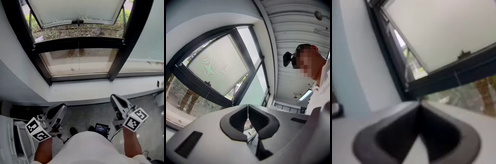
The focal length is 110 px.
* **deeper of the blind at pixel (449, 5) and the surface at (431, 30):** the surface at (431, 30)
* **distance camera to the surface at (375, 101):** 70.1 centimetres
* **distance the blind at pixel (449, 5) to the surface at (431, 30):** 24.4 centimetres
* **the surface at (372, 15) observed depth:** 76.4 centimetres
